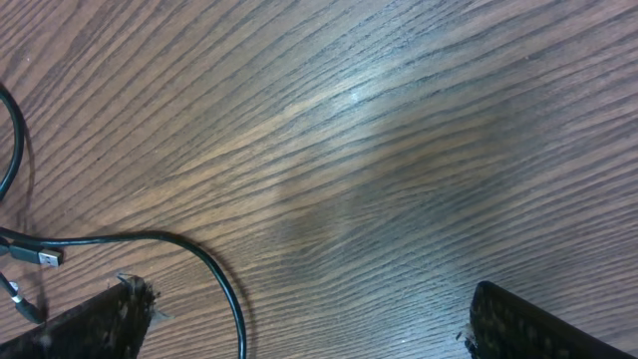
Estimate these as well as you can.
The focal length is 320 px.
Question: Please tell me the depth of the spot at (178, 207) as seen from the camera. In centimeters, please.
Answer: 20.0 centimeters.

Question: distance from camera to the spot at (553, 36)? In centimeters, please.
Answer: 13.4 centimeters or so.

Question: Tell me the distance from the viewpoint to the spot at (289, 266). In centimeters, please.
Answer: About 18.7 centimeters.

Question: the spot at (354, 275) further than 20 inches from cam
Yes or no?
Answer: No.

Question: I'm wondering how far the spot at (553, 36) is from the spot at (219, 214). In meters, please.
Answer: ~0.187 meters

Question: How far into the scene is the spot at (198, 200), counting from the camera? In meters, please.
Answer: Maybe 0.195 meters.

